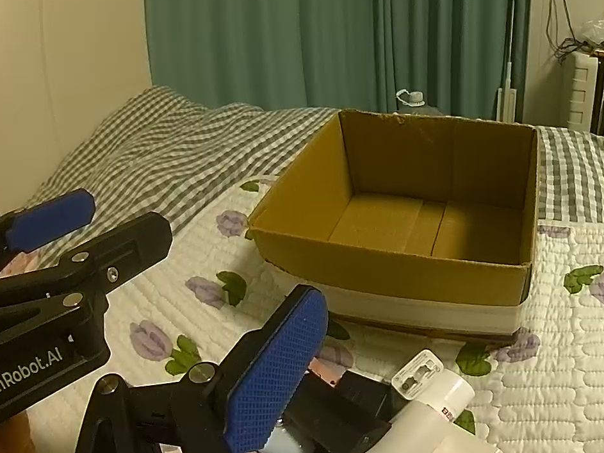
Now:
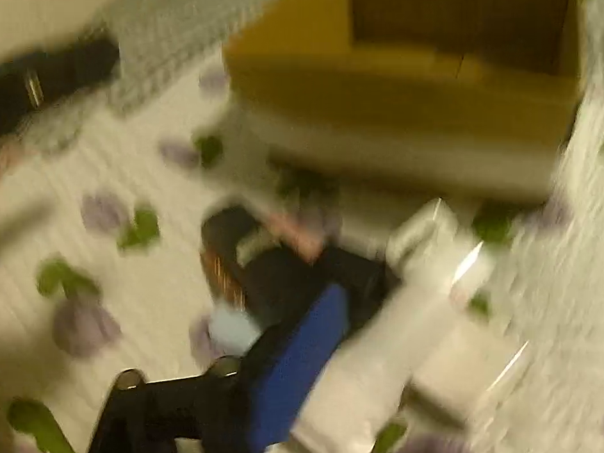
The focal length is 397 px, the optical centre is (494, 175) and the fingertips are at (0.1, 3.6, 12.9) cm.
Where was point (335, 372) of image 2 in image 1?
out of view
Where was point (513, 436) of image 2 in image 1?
out of view
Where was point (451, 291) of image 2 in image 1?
[442, 411]
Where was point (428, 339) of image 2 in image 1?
[426, 446]
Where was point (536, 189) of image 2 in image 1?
[505, 331]
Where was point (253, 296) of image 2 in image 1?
[290, 418]
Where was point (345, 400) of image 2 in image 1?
out of view
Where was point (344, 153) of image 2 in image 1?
[349, 308]
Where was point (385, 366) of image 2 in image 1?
out of view
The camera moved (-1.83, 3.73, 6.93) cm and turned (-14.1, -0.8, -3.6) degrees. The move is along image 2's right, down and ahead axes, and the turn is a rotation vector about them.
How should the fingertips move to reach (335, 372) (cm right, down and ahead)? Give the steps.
In image 1: out of view, so can't triangulate
Depth by eye ≈ 14.4 cm
Right of the camera ≈ -6.8 cm
Down from the camera ≈ 8.4 cm
From the fingertips = (right, down, depth) - fingertips = (-6.8, 8.4, 14.4) - (0.1, 3.6, 12.9) = (-6.9, 4.8, 1.5) cm
Between the fingers? no
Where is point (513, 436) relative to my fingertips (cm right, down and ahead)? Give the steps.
In image 1: out of view, so can't triangulate
Depth by eye ≈ 16.4 cm
Right of the camera ≈ 0.9 cm
Down from the camera ≈ 12.8 cm
From the fingertips = (right, down, depth) - fingertips = (0.9, 12.8, 16.4) - (0.1, 3.6, 12.9) = (0.8, 9.2, 3.5) cm
Between the fingers? no
